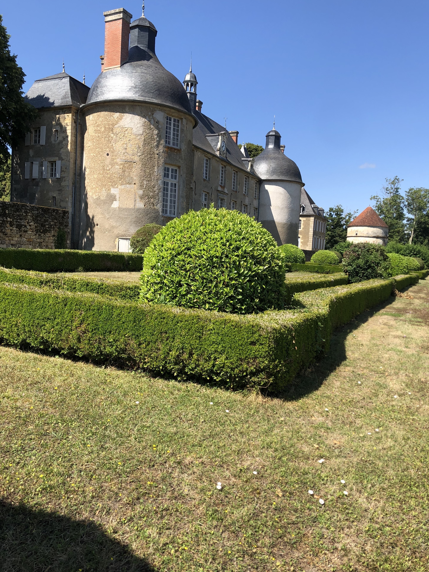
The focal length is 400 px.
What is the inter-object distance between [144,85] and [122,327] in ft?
63.7

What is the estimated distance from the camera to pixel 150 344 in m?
5.00

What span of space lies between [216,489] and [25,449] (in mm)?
1569

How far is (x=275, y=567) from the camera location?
7.74 feet

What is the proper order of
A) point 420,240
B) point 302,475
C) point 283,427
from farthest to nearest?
point 420,240 > point 283,427 > point 302,475

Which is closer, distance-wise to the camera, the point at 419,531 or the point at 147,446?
the point at 419,531

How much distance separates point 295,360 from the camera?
5.16m

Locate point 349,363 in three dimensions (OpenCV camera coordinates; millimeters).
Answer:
(2273, 1302, 6690)

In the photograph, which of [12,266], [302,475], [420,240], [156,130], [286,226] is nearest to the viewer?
[302,475]

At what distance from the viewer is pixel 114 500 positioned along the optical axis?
276 centimetres

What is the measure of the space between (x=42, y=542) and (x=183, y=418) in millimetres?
1808

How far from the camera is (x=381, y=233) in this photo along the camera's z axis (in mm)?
46361

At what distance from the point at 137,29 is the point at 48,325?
22754 millimetres

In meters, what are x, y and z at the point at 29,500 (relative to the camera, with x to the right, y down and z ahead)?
(-1.25, 1.44, 2.66)

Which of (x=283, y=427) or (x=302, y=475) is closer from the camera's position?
(x=302, y=475)

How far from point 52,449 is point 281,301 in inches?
151

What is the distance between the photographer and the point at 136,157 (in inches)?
827

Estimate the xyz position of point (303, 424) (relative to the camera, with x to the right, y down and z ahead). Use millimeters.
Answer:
(948, 1470, 4219)

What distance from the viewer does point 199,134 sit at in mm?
29681

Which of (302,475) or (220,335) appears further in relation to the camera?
(220,335)

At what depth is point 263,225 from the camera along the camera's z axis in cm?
4009

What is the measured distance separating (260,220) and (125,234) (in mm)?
21062

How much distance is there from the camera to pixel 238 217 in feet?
20.0
